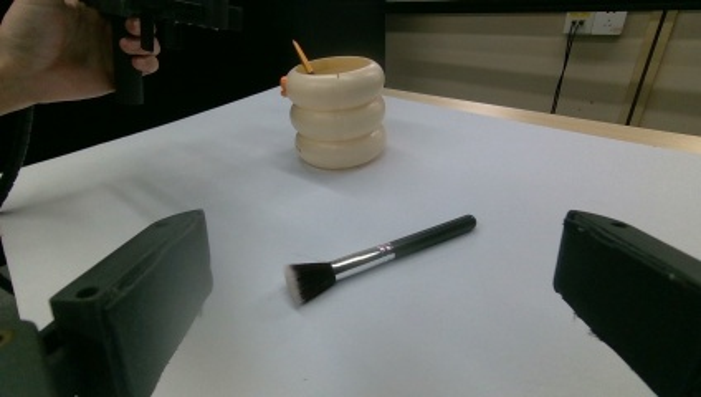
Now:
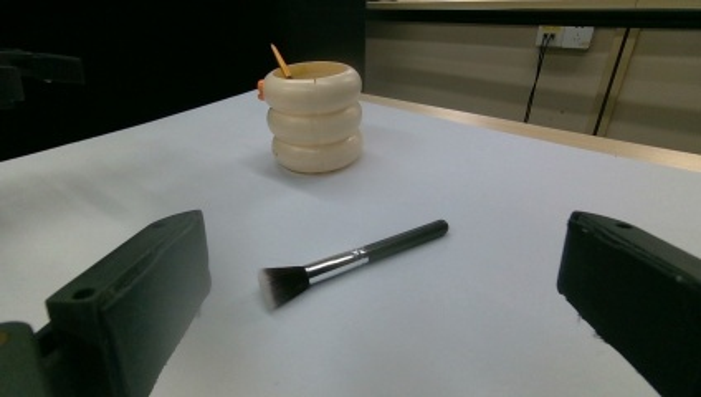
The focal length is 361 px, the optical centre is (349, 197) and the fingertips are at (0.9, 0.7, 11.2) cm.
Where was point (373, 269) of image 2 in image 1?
[400, 265]
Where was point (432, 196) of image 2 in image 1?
[457, 190]
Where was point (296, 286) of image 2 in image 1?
[322, 283]
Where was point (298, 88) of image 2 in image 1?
[321, 83]
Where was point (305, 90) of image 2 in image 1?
[328, 85]
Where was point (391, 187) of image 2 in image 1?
[415, 182]
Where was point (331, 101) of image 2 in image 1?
[354, 96]
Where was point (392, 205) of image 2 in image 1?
[417, 201]
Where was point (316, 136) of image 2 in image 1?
[339, 132]
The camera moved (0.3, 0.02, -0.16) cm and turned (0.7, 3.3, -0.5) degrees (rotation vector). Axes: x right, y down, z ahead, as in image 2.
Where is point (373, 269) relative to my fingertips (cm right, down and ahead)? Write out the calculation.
Match in image 1: (400, 265)
Lens distortion: small
Without the rotation = (400, 265) rotated by (-0.7, -3.3, 0.5) degrees = (378, 269)
Disparity in x = 378 − 373 = 5 px, too small to triangulate
Depth by eye ≈ 25.4 cm
Right of the camera = (x − centre x) × depth ÷ focal length = (373 − 349) × 25.4 ÷ 361 = 1.7 cm
Down from the camera = (y − centre y) × depth ÷ focal length = (269 − 197) × 25.4 ÷ 361 = 5.1 cm
From the fingertips = (right, down, depth) − fingertips = (1.7, 5.1, 25.4) − (0.9, 0.7, 11.2) = (0.8, 4.4, 14.2) cm
Is that point where the fingertips would close? no
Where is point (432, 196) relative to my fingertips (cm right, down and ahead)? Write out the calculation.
Match in image 1: (457, 190)
Lens distortion: small
Without the rotation = (457, 190) rotated by (-0.7, -3.3, 0.5) degrees = (435, 195)
Disparity in x = 435 − 432 = 3 px, too small to triangulate
Depth by eye ≈ 33.1 cm
Right of the camera = (x − centre x) × depth ÷ focal length = (432 − 349) × 33.1 ÷ 361 = 7.6 cm
Down from the camera = (y − centre y) × depth ÷ focal length = (196 − 197) × 33.1 ÷ 361 = -0.1 cm
From the fingertips = (right, down, depth) − fingertips = (7.6, -0.1, 33.1) − (0.9, 0.7, 11.2) = (6.7, -0.8, 21.9) cm
Is that point where the fingertips would close? no
